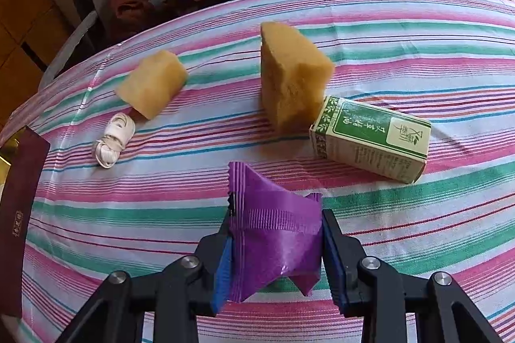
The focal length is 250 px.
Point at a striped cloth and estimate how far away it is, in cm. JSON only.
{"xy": [441, 63], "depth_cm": 18.7}
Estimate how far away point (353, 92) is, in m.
0.188
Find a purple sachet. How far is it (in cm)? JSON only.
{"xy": [273, 232], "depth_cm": 9.0}
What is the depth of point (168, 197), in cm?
17.3
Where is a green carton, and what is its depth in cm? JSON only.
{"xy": [373, 139], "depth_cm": 13.4}
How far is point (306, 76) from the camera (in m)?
0.138
